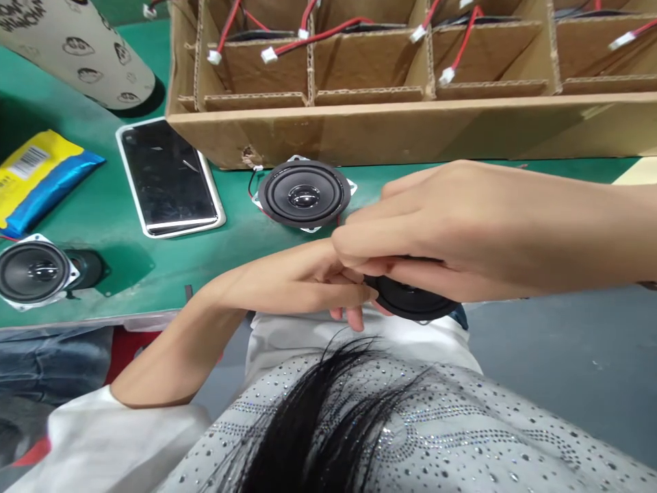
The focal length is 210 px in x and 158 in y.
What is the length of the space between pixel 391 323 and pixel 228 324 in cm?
20.6

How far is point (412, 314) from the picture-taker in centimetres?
15.4

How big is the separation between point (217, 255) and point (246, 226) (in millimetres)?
45

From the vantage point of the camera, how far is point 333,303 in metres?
0.126

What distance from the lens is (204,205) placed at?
0.185 m

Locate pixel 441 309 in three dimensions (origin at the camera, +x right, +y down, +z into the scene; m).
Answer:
(0.081, 0.059, 0.156)

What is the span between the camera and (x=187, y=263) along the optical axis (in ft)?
0.633

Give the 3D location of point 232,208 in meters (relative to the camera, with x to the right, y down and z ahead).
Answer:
(-0.091, -0.048, 0.198)

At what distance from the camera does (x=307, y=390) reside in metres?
0.180

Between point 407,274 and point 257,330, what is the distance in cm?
29.6

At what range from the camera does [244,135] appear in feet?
0.474

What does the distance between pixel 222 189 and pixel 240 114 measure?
92mm

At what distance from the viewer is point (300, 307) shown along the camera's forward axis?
12.1 centimetres

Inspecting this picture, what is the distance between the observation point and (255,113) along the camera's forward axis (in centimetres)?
12.8

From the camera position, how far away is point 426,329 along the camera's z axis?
29.0 cm

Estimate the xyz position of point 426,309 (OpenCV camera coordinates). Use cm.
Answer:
(6.9, 5.9, 15.5)

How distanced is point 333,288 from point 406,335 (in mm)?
206

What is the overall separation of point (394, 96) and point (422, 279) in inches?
5.73
